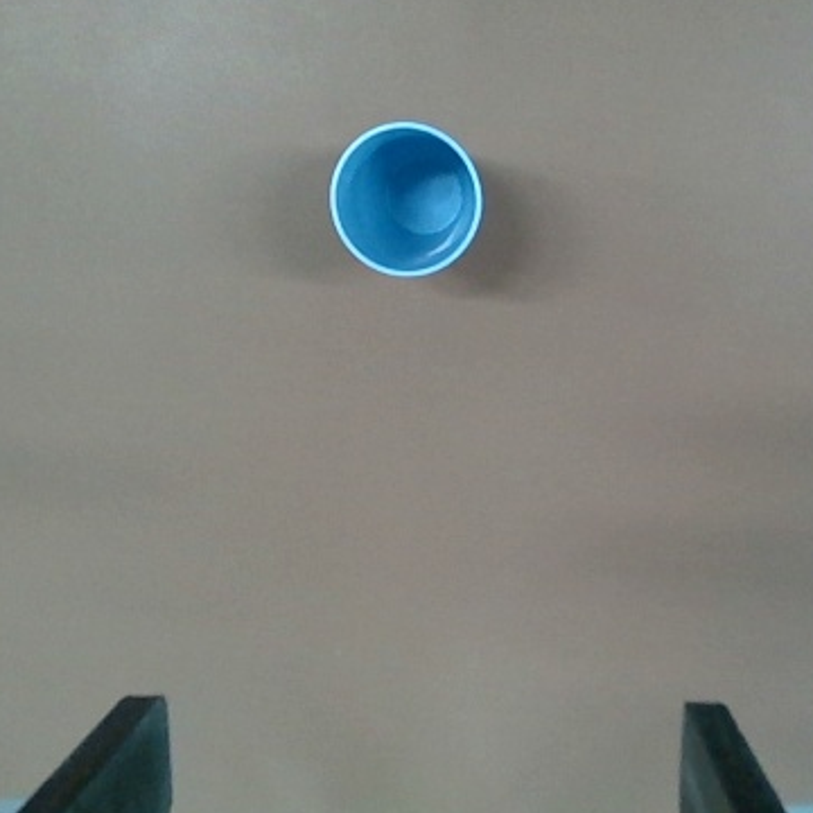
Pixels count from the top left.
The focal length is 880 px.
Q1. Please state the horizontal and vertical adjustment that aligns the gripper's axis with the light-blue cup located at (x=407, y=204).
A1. left by 1.5 in and up by 5.5 in

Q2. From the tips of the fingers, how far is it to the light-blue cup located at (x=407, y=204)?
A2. 17.1 in

